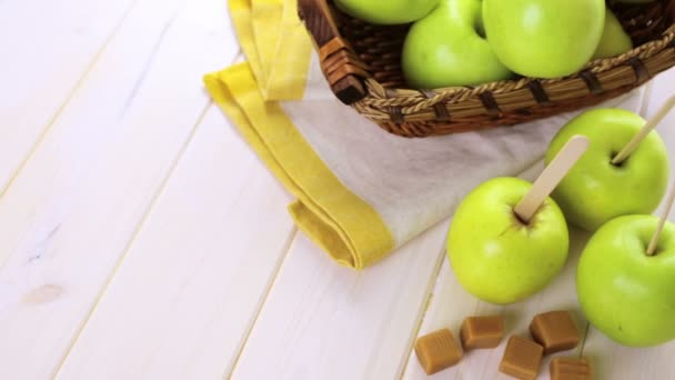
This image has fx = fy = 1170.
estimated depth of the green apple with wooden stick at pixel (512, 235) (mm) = 671
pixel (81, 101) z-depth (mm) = 817
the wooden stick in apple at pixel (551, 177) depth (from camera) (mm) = 652
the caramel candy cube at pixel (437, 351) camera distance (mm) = 681
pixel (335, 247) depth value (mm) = 736
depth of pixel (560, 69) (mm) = 697
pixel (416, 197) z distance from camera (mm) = 751
